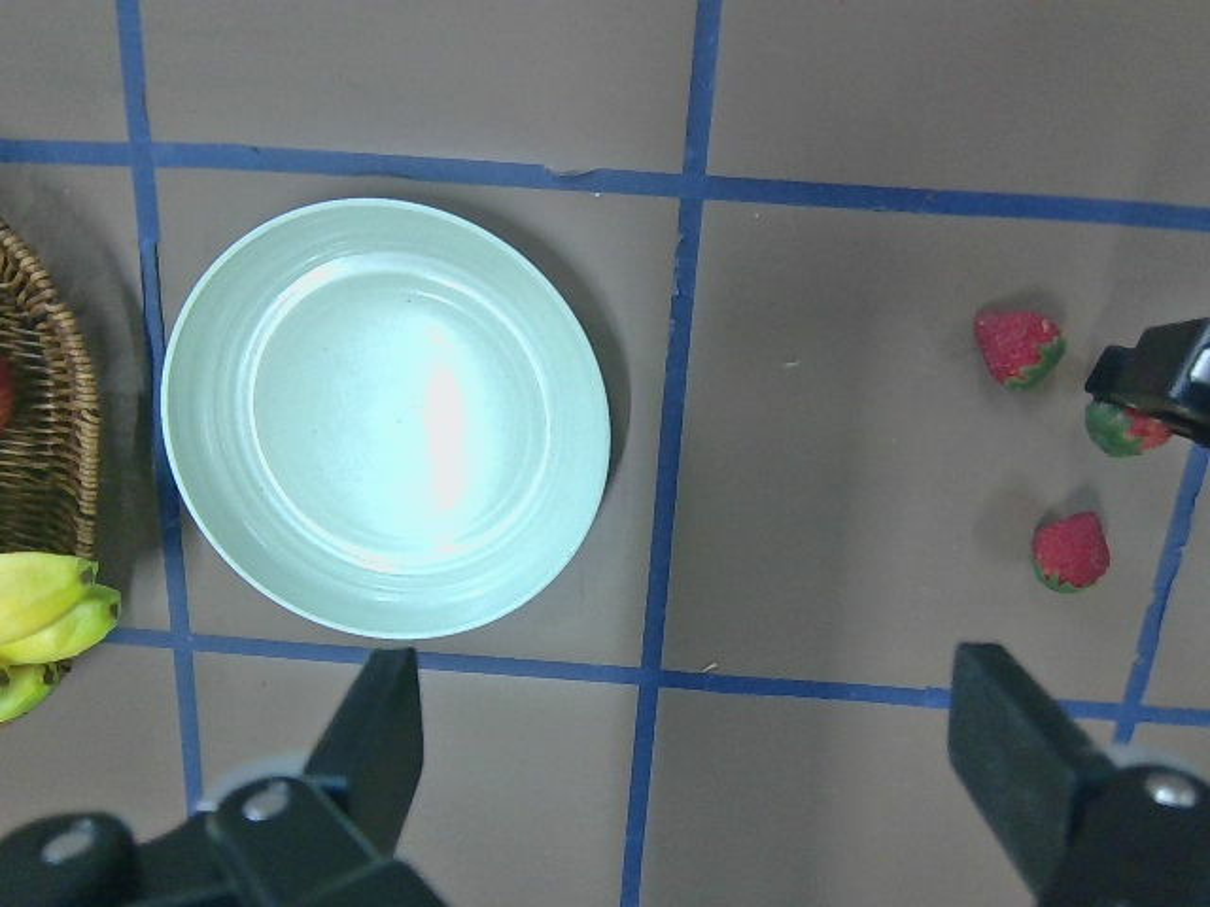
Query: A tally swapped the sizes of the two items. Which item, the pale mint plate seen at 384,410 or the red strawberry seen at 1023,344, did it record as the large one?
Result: the red strawberry
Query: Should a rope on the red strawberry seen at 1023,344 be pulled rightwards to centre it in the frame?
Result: no
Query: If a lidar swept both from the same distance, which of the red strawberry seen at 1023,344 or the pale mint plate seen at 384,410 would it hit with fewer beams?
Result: the red strawberry
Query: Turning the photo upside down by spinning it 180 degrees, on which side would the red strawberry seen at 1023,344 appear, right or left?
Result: left
